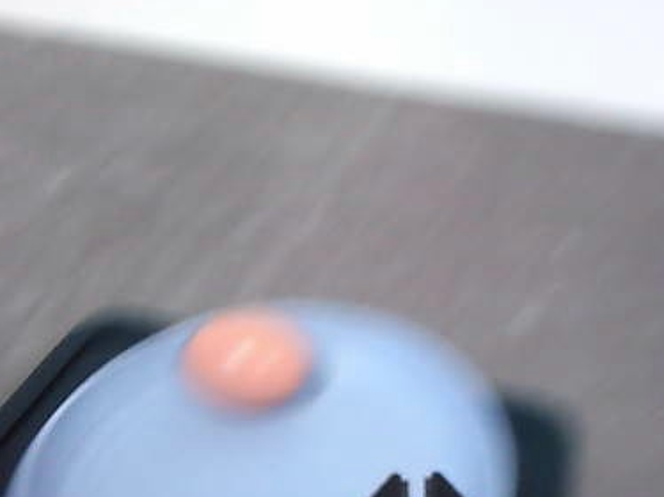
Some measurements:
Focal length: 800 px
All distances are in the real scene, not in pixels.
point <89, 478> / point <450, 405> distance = 6 inches
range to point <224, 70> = 29 inches
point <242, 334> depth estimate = 15 inches
